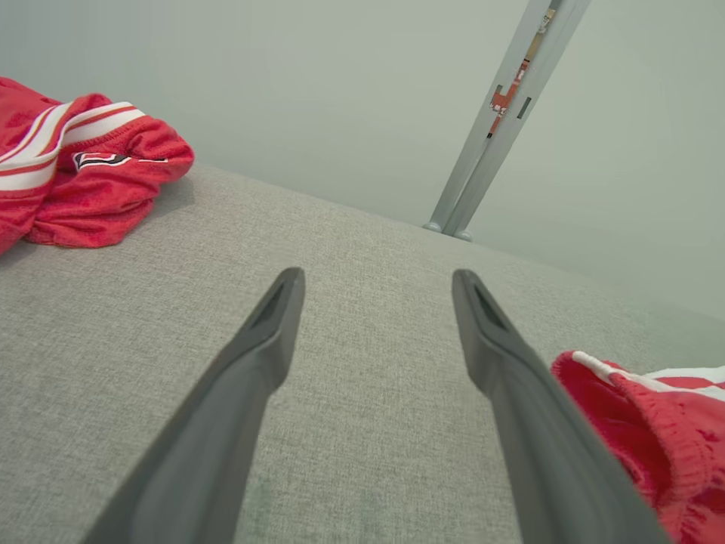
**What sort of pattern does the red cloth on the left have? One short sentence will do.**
It has white stripes running across the red fabric.

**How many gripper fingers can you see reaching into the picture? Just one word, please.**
Two

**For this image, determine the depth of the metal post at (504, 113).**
591mm

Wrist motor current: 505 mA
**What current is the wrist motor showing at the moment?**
505 mA

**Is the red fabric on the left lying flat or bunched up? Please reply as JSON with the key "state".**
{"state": "bunched up"}

